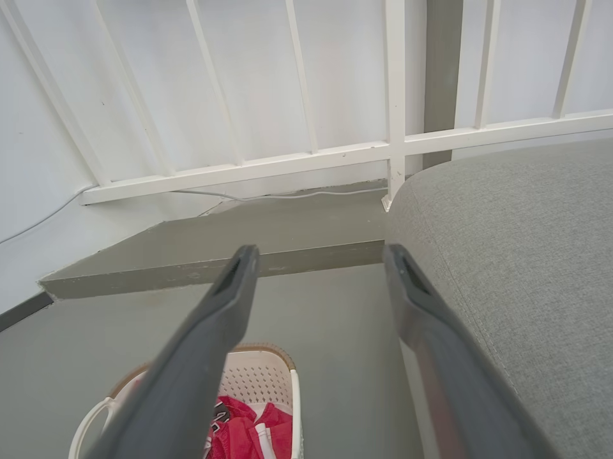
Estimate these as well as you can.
With point column 184, row 424 set to zero depth, point column 283, row 422 sits at 0.438 meters.
Ranking point column 384, row 180 and point column 227, row 415 by depth, the farther comes out as point column 384, row 180.
In camera coordinates, point column 159, row 245 has a depth of 0.912 meters.
